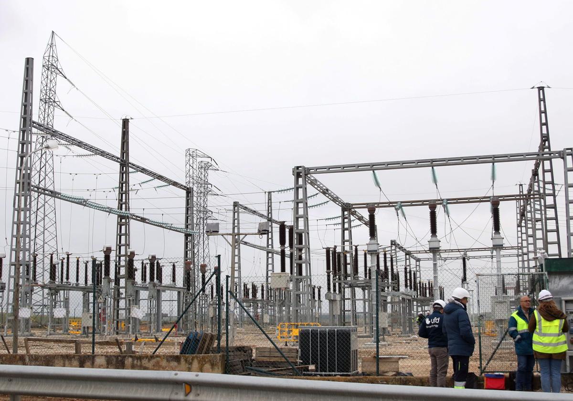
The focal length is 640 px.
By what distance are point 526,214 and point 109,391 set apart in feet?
81.3

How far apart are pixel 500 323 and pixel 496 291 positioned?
1.04m

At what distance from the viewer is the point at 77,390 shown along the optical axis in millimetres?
4109

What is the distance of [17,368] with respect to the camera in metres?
4.22

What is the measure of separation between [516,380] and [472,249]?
83.5ft

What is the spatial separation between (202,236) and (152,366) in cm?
2969

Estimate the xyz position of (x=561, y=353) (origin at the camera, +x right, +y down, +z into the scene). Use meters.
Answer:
(3.40, 1.90, 7.98)

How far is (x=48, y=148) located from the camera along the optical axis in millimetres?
14344

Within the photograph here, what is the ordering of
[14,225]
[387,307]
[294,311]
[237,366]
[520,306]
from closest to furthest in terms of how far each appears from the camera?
[520,306] < [237,366] < [294,311] < [14,225] < [387,307]

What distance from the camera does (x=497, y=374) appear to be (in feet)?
30.0

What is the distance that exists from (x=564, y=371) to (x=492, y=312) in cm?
640

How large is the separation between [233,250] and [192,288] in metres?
17.1

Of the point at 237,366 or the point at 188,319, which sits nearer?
the point at 237,366

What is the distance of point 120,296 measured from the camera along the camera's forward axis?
27656mm

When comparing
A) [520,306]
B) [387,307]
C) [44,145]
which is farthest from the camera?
[387,307]

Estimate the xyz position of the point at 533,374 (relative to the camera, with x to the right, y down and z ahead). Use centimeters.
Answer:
(371, 262, 969)

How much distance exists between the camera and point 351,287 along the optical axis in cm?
2577

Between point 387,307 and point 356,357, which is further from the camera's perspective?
point 387,307

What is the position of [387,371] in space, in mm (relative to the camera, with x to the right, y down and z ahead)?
(1754, 2959, 11141)

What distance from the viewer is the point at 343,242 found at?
1067 inches

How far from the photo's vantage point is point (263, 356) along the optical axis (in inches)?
481

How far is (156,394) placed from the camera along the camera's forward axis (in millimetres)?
3930

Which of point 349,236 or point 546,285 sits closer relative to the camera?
point 546,285
